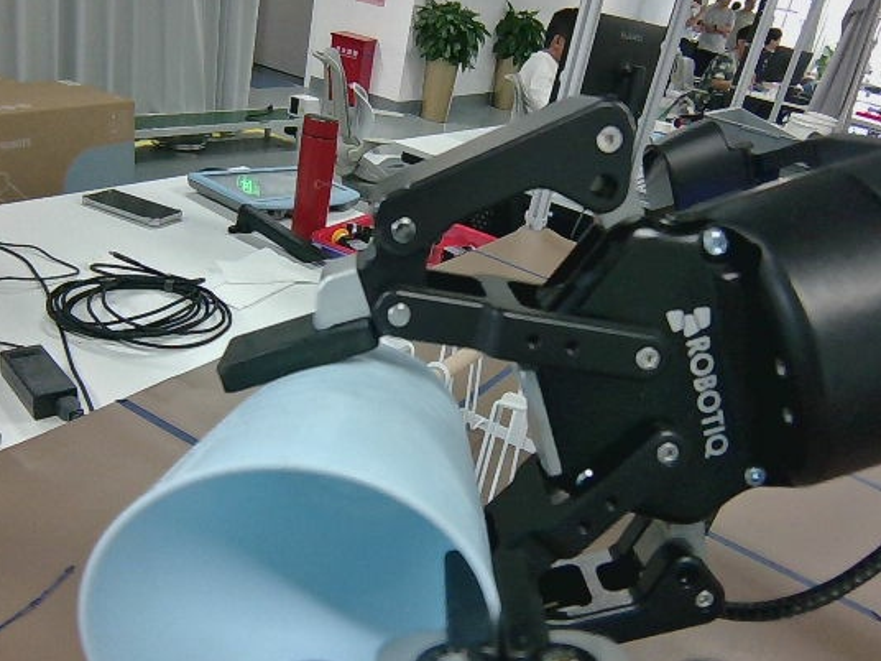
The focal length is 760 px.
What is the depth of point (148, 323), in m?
1.007
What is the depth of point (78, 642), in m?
0.485
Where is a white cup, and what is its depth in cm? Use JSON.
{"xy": [288, 548], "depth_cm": 18.6}
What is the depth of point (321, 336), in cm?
17.3
